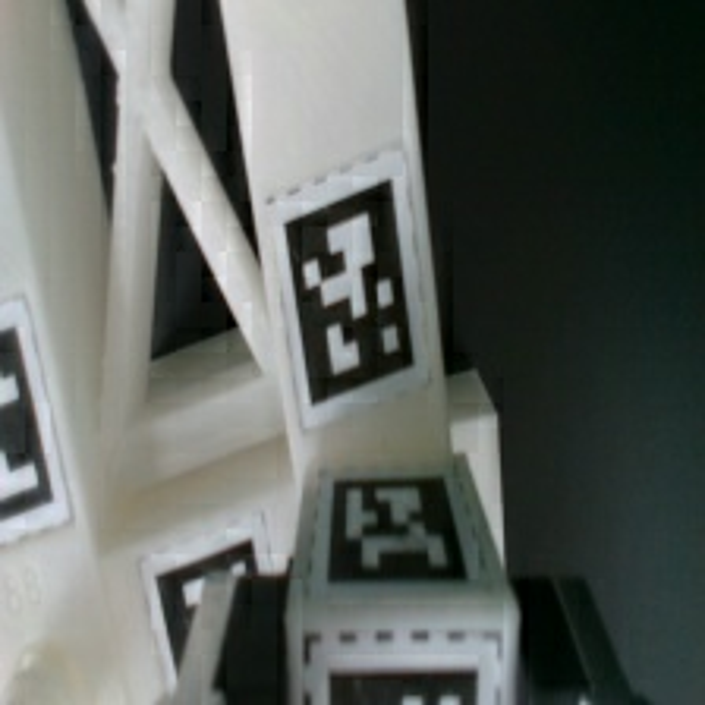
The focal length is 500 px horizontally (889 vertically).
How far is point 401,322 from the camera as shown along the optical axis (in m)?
0.091

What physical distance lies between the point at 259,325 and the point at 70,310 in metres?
0.036

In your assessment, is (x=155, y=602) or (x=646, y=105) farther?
(x=646, y=105)

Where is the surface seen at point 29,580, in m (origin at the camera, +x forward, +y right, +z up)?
(0.098, -0.064, -0.026)

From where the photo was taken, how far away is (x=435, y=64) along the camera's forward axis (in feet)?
0.589

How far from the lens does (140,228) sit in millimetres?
99

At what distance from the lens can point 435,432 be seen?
3.71 inches

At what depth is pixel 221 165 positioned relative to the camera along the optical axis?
0.183 meters

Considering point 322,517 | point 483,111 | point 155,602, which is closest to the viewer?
point 322,517

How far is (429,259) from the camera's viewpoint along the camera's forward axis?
9.1 centimetres

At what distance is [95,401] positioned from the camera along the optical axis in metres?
0.101

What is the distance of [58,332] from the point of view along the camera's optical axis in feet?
0.306

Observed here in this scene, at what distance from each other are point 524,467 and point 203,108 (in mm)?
147

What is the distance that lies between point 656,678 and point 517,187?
139 mm

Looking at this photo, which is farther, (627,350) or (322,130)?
(627,350)

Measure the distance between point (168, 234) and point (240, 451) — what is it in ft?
0.336

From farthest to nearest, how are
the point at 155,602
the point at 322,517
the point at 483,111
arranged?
the point at 483,111 → the point at 155,602 → the point at 322,517

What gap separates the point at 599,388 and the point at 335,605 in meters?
0.169

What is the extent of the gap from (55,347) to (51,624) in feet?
0.105

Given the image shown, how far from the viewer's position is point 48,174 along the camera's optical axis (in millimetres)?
95

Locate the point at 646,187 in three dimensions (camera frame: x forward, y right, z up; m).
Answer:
(0.187, 0.109, 0.034)

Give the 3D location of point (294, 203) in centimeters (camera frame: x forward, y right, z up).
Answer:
(8.8, -1.1, 1.4)

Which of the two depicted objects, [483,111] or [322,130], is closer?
[322,130]
